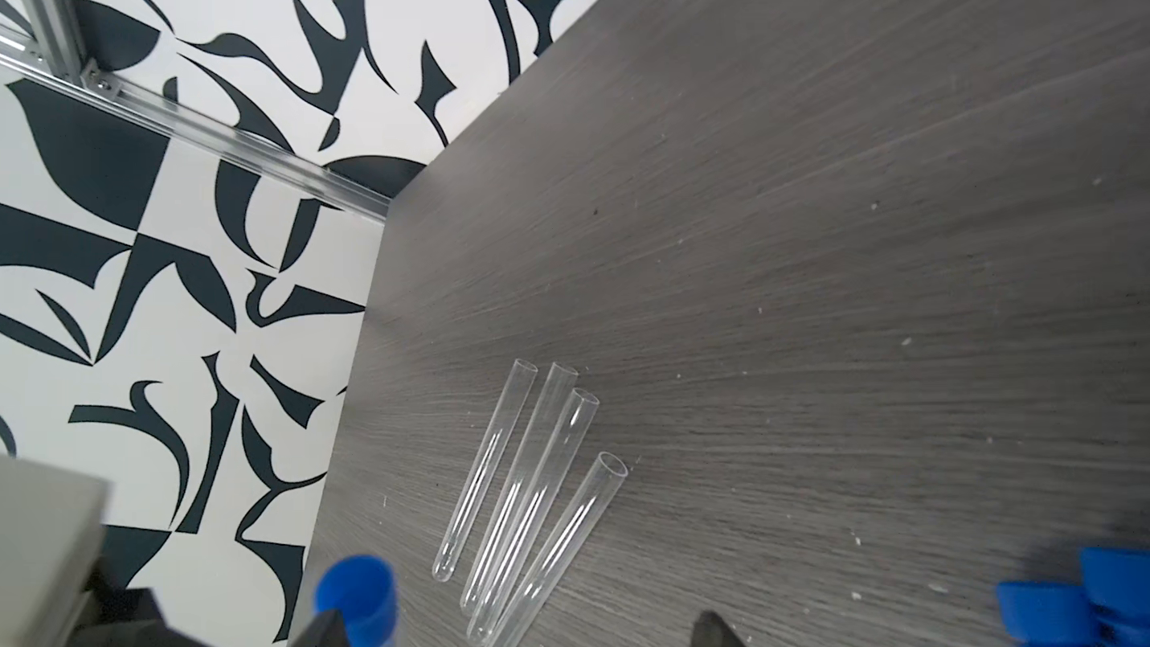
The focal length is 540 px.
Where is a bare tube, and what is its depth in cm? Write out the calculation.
Location: (521, 377)
Opposite edges: (437, 580), (527, 362)
Span in pixels = sqrt((527 - 437)^2 + (580 - 362)^2) = 236 px
Actual span: about 15.3 cm
Distance = focal length * actual span / span in pixels = 540 * 15.3 / 236 = 35.0 cm
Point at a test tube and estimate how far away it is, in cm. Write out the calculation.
Location: (538, 497)
Opposite edges: (470, 640), (586, 391)
Span in pixels = sqrt((586 - 470)^2 + (640 - 391)^2) = 275 px
Actual span: about 15.4 cm
Distance = focal length * actual span / span in pixels = 540 * 15.4 / 275 = 30.2 cm
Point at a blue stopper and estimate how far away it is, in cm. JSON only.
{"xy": [1143, 585], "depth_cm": 10.5}
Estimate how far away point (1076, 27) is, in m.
0.154
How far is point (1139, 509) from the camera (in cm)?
11.8
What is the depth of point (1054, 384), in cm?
13.6
